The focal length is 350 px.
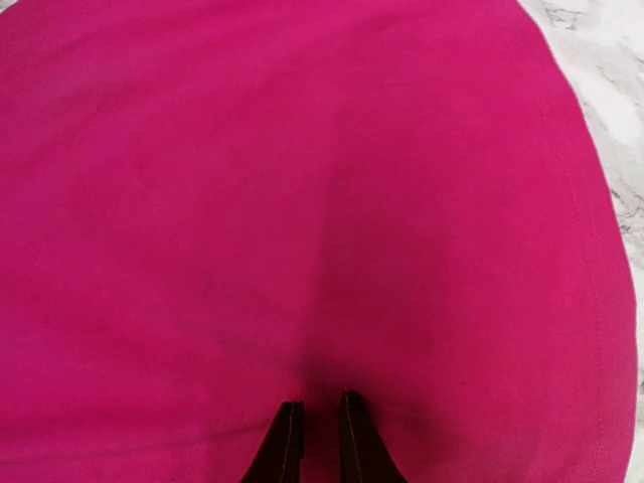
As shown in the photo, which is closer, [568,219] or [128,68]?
[568,219]

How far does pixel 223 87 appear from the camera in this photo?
116mm

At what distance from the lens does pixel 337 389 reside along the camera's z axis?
95 millimetres

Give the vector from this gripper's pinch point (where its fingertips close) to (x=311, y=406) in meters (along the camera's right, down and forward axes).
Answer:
(-0.002, -0.003, 0.000)

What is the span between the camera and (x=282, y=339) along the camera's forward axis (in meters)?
0.10

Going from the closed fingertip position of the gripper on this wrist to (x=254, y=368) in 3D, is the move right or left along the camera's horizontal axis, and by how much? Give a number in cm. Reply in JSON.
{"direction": "left", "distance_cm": 1.9}

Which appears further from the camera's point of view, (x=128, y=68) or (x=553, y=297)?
(x=128, y=68)

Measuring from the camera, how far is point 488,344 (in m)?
0.09

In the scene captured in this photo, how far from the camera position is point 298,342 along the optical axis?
0.10 metres

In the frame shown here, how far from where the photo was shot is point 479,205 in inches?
4.00

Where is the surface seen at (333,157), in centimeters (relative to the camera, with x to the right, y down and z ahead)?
(0.6, -2.6, 10.9)

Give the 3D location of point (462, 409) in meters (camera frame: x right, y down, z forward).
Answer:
(0.045, 0.052, 0.091)

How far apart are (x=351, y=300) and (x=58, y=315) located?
105 millimetres

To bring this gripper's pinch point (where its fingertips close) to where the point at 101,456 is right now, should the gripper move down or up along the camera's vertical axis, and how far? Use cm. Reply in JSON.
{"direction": "down", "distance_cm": 2.8}

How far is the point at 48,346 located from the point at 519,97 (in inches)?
7.97

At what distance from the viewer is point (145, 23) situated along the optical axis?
126mm

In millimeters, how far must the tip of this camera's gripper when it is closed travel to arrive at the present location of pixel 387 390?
22

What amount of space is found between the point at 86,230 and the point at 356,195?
9.6cm

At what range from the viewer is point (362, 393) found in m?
0.09

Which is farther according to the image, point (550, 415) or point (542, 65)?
point (542, 65)

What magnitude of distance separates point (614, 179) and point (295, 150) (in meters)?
0.12

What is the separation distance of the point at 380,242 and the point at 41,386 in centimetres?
13.8

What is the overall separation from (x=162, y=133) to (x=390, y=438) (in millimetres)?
126

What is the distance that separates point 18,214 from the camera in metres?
0.11

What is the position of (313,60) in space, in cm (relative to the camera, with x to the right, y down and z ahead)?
(0.0, -6.6, 11.7)
